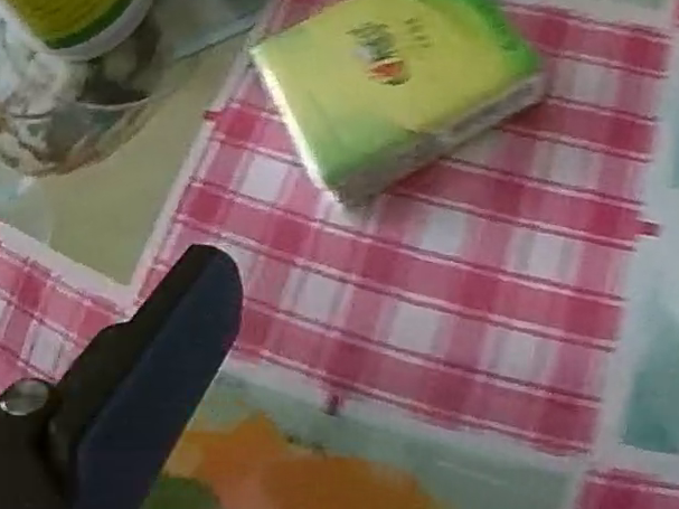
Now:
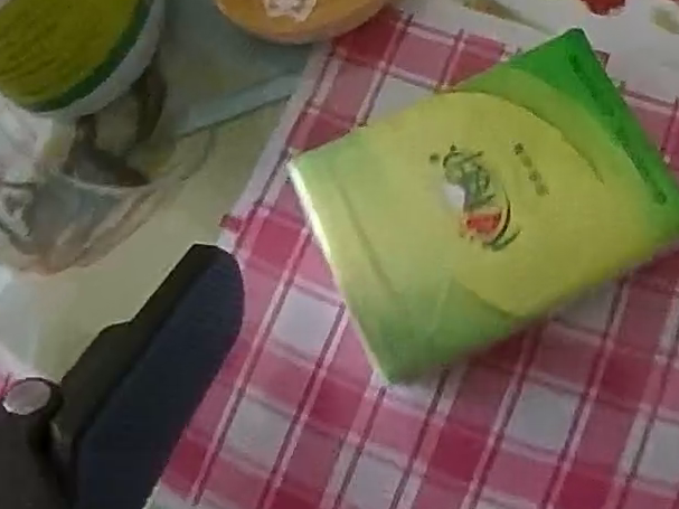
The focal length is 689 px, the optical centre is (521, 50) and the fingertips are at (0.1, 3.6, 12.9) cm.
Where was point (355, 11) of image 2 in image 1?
out of view
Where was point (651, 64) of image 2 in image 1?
out of view
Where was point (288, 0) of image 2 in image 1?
out of view
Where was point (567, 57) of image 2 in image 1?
out of view
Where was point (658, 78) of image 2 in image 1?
out of view
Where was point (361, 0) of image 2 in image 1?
out of view
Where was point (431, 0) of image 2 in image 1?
out of view
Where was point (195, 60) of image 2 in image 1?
[180, 10]
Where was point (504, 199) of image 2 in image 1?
[400, 53]
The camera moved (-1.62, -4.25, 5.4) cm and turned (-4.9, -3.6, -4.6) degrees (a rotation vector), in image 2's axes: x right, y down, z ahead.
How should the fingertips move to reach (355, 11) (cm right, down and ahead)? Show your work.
Same point in image 1: out of view, so can't triangulate
Estimated depth ≈ 14.9 cm
Right of the camera = (x - centre x) * depth / focal length = (355 - 521) * 14.9 / 689 = -3.6 cm
Down from the camera = (y - centre y) * depth / focal length = (11 - 50) * 14.9 / 689 = -0.8 cm
From the fingertips = (right, down, depth) - fingertips = (-3.6, -0.8, 14.9) - (0.1, 3.6, 12.9) = (-3.7, -4.4, 2.0) cm
If I closed now, would that point be between the fingertips? no
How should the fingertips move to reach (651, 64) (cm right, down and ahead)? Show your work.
Same point in image 1: out of view, so can't triangulate
Estimated depth ≈ 15.8 cm
Right of the camera = (x - centre x) * depth / focal length = (651 - 521) * 15.8 / 689 = 3.0 cm
Down from the camera = (y - centre y) * depth / focal length = (64 - 50) * 15.8 / 689 = 0.3 cm
From the fingertips = (right, down, depth) - fingertips = (3.0, 0.3, 15.8) - (0.1, 3.6, 12.9) = (2.9, -3.3, 2.9) cm
If I closed now, would that point be between the fingertips? no
